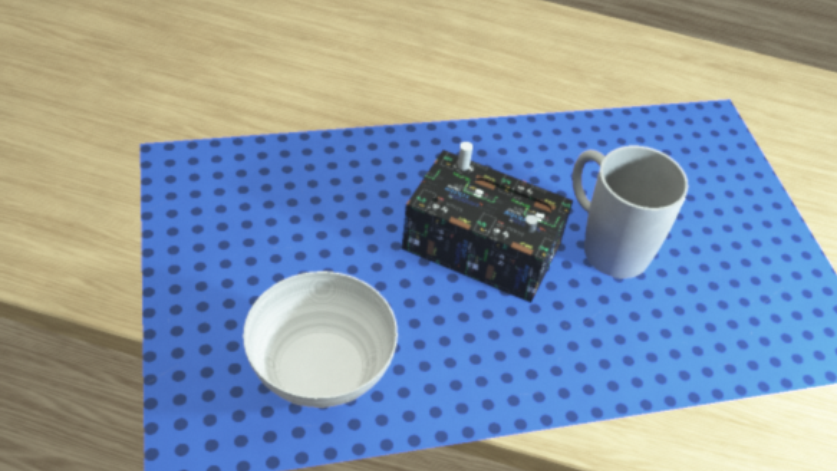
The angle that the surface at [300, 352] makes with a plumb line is 90 degrees.
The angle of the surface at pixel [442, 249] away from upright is 0 degrees.
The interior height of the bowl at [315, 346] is 0.051 metres.
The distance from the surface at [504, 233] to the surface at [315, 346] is 0.192 metres.
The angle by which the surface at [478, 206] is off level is 0 degrees.
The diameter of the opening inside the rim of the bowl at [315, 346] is 0.119 metres.
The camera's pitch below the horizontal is 49 degrees.
